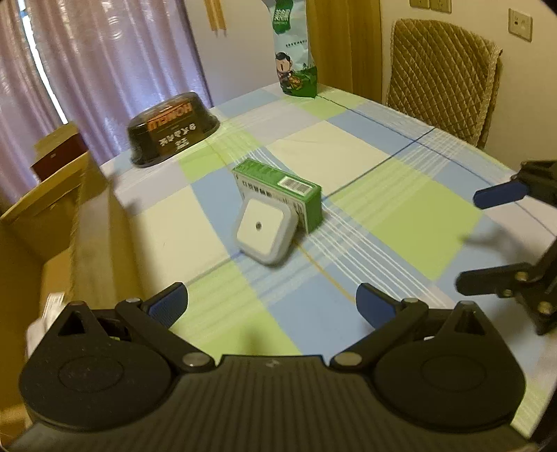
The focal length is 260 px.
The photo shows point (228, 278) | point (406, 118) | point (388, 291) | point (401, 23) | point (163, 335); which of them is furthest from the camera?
point (401, 23)

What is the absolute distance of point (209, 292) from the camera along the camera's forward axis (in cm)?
26.8

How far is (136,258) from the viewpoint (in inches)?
12.50

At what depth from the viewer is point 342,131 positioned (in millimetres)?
448

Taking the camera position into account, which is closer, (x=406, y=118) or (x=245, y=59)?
(x=406, y=118)

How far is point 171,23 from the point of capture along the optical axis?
3.231 ft

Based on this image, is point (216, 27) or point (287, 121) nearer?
point (287, 121)

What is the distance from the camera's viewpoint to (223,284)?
0.894ft

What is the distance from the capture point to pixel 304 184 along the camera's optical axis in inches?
10.96

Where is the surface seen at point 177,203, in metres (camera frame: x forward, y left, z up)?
(0.381, 0.147, 0.029)

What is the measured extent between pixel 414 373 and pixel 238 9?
997 millimetres

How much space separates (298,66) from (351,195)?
0.372m

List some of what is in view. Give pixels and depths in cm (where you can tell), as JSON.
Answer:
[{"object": "checked tablecloth", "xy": [383, 243], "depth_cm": 27.2}, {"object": "standing green snack bag", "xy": [296, 63], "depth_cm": 51.3}, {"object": "green carton", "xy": [279, 190], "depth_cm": 27.9}, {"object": "upside-down black noodle bowl", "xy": [174, 129], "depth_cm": 47.0}, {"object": "open cardboard box", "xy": [45, 209]}, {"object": "quilted chair", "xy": [442, 77], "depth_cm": 62.8}]

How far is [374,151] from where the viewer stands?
15.47 inches

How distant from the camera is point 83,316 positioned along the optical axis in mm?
69

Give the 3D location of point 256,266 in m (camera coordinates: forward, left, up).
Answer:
(0.282, 0.017, -0.048)

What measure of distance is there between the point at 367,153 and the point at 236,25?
74.7 cm

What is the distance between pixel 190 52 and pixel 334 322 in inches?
57.51
